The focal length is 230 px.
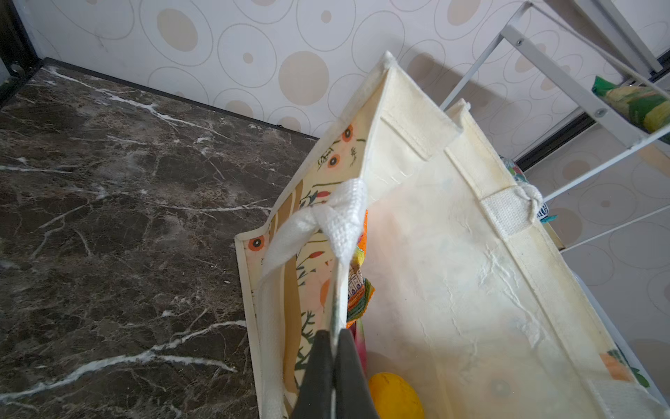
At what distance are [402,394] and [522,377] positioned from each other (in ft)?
0.359

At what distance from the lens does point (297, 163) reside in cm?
48.6

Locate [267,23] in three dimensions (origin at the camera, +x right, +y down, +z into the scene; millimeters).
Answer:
(-110, -299, 402)

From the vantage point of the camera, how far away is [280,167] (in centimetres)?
45.9

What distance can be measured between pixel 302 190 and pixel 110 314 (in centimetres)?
24.9

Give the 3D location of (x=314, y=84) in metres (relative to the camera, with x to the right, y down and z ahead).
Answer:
(-0.037, -0.248, 0.496)

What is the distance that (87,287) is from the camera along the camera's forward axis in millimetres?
250

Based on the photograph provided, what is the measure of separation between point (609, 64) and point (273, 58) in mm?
773

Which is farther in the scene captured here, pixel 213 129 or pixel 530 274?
pixel 213 129

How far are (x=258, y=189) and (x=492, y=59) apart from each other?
559 mm

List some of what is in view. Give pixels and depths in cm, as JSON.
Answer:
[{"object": "yellow fruit", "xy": [395, 395], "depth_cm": 23.9}]

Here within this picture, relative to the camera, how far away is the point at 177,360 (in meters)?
0.250

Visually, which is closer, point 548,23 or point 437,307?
point 437,307

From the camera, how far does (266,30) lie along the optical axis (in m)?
0.410

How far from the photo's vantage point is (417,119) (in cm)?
18.0

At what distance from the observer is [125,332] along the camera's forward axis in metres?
0.244

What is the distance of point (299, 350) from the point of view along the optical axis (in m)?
0.120

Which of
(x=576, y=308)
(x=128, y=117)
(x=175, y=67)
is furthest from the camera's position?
(x=175, y=67)
